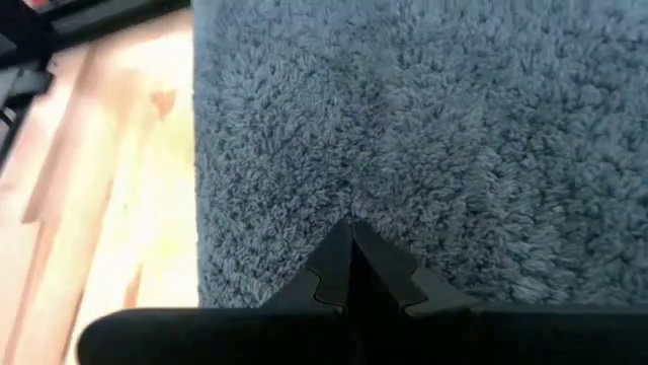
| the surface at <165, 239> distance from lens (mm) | 203 |
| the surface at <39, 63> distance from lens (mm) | 337 |
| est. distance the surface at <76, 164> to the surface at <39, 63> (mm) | 164 |
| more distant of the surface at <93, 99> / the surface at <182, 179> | surface at <93, 99> |
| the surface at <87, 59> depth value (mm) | 328 |
